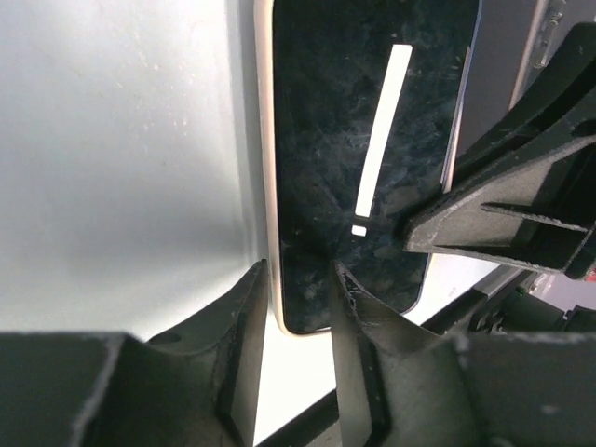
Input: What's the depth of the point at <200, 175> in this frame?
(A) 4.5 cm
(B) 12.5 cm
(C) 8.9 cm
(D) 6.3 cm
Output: B
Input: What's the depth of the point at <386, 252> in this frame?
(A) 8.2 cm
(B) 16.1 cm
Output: B
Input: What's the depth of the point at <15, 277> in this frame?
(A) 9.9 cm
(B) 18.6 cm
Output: A
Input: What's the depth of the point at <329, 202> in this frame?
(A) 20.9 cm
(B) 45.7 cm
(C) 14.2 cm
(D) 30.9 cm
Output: C
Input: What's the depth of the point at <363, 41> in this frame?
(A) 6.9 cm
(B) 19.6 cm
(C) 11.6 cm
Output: C
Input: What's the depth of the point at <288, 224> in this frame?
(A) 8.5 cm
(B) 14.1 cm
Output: B
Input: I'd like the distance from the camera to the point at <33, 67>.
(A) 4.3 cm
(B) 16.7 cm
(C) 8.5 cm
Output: C
